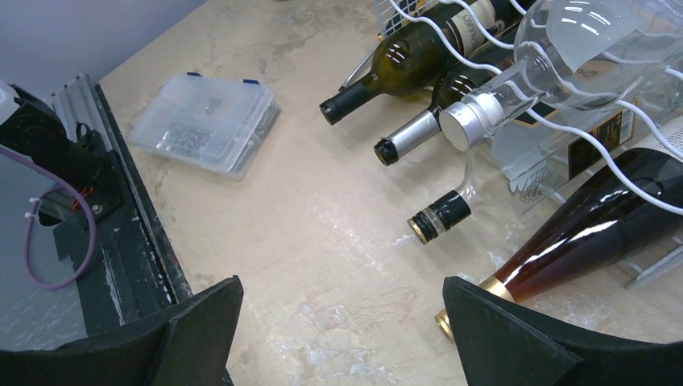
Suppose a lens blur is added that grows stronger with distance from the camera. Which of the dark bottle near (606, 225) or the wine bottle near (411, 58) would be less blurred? the dark bottle
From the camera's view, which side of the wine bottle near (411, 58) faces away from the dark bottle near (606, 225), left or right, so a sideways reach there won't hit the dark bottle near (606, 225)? left
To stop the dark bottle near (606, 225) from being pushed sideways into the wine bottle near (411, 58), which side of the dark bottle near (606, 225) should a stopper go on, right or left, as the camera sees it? left
